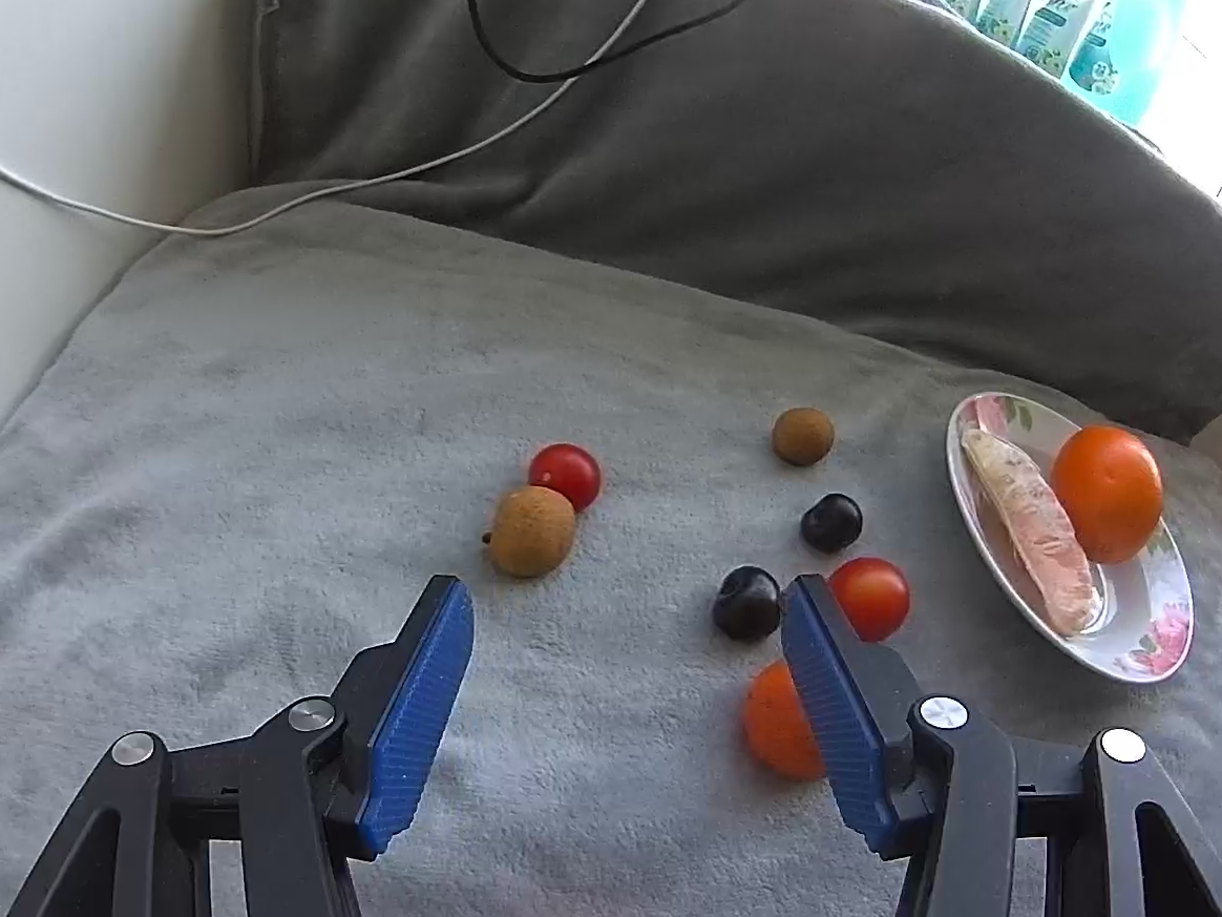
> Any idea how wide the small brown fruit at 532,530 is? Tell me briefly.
roughly 26 millimetres
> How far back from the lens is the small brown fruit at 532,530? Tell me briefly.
I'd estimate 197 millimetres.
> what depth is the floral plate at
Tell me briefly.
It's roughly 226 millimetres from the lens.
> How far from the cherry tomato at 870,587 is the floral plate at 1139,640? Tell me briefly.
Roughly 171 millimetres in a straight line.
